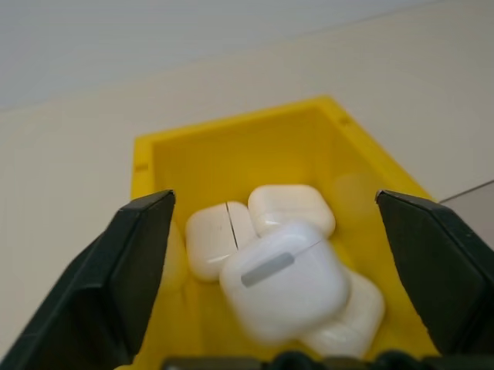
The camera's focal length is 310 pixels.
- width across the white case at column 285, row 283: 5.5 centimeters
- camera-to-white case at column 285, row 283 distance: 13.6 centimeters
